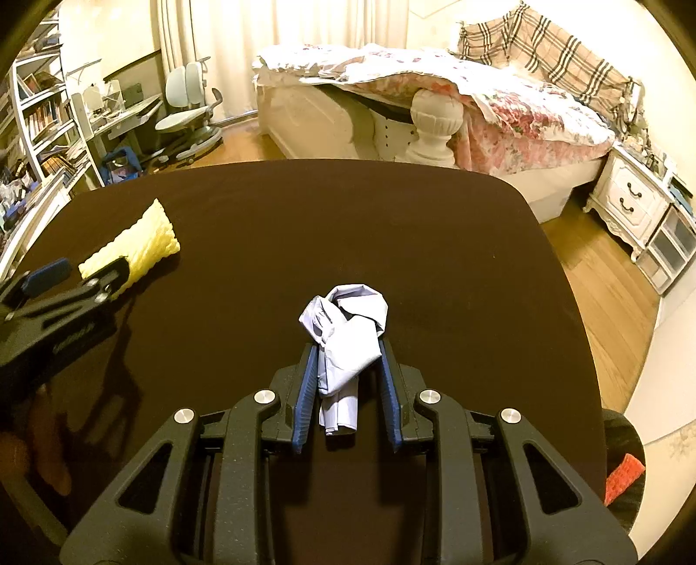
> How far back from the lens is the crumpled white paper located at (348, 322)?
11.7cm
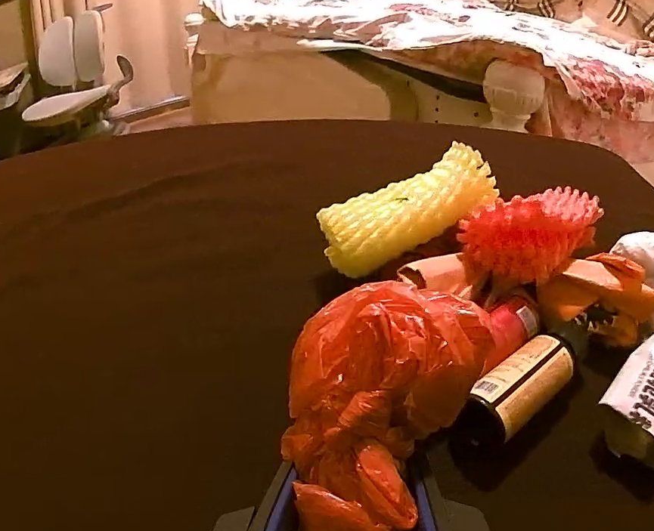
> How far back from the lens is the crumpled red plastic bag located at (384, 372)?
9.7cm
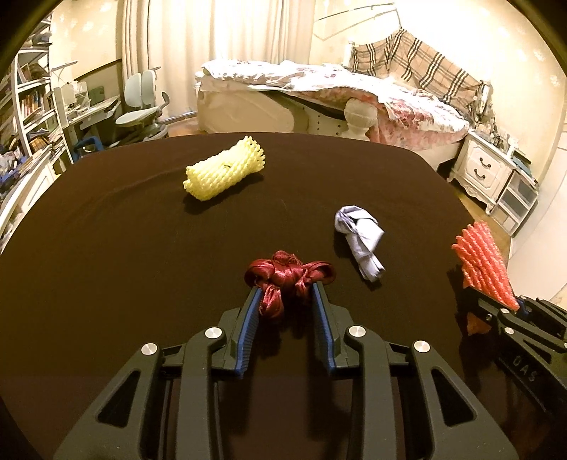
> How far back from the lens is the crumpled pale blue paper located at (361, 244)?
15.5cm
